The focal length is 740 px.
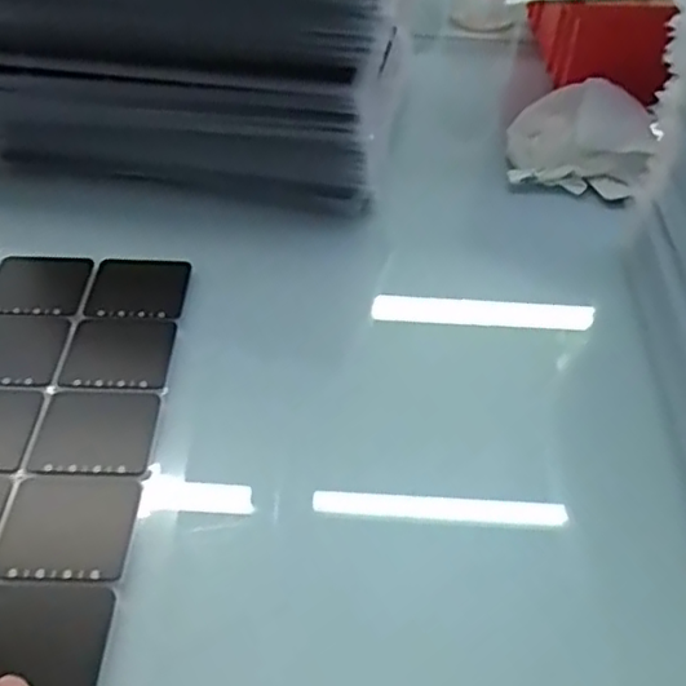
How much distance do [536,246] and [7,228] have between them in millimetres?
370

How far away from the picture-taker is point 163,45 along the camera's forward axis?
480 mm

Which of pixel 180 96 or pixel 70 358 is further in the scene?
pixel 180 96

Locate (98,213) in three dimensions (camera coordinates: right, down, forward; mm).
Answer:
(-166, -88, 506)

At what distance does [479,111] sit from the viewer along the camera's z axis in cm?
75.1

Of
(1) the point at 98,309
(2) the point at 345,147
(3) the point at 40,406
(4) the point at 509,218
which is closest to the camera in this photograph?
(3) the point at 40,406

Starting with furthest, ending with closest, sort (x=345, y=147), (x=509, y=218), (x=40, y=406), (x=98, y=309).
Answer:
(x=509, y=218) → (x=345, y=147) → (x=98, y=309) → (x=40, y=406)

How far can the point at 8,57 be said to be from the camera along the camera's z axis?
45.6 cm

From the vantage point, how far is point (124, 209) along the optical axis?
50.6 cm

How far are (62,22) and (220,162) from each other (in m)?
0.118

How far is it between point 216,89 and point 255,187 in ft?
0.218

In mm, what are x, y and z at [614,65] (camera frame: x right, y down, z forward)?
(206, -211, 565)

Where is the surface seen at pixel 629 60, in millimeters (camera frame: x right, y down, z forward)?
(216, -213, 559)

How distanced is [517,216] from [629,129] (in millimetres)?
93

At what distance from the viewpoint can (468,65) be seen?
0.704 metres

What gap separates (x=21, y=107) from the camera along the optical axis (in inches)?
18.39

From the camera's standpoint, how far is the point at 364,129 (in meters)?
0.464

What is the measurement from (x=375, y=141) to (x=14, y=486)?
11.56 inches

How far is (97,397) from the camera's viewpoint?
0.378m

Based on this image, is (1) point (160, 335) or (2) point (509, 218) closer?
(1) point (160, 335)

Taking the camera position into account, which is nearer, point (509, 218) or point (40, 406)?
point (40, 406)

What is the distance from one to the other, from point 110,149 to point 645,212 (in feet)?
1.108

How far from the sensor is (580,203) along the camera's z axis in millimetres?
518
